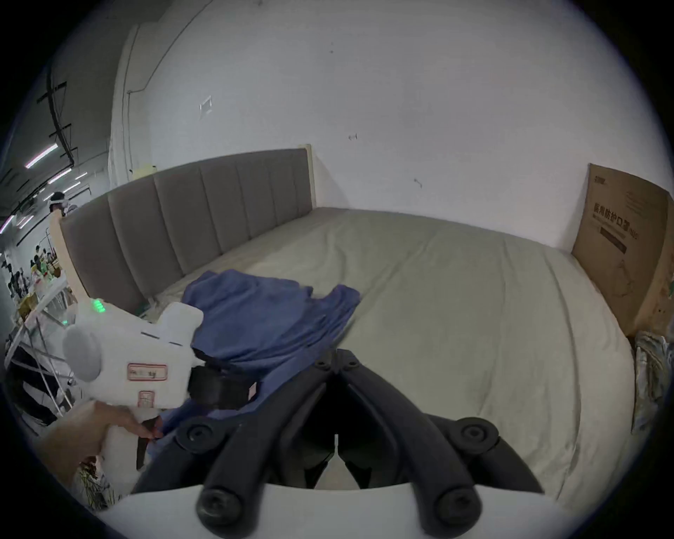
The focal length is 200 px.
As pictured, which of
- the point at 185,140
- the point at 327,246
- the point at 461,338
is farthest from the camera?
the point at 185,140

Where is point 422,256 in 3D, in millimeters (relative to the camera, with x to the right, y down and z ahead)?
(250, -39, 546)

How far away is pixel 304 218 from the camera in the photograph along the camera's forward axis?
0.95 m

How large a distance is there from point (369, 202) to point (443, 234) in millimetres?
451

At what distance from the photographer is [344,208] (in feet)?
3.45

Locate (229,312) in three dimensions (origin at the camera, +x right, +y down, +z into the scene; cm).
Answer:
(-22.0, 8.7, 36.5)

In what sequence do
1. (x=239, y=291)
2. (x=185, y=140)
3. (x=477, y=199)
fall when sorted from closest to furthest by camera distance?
(x=239, y=291) < (x=477, y=199) < (x=185, y=140)

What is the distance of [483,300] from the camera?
363mm

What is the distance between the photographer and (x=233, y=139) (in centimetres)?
117.7

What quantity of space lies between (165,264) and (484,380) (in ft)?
2.68

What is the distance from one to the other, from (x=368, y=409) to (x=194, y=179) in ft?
2.38

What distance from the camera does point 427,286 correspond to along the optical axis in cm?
42.5

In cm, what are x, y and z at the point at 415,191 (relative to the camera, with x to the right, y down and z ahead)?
(38.0, -38.0, 86.8)

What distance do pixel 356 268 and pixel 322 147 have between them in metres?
0.81

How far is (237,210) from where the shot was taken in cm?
67.6

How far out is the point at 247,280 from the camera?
452 millimetres

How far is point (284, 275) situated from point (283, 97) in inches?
44.00

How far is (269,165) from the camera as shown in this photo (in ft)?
2.49

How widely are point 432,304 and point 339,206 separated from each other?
0.86m

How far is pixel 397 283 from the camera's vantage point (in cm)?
44.4

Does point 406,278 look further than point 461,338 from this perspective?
Yes

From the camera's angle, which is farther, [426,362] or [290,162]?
[290,162]

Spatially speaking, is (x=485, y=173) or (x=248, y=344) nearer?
(x=248, y=344)
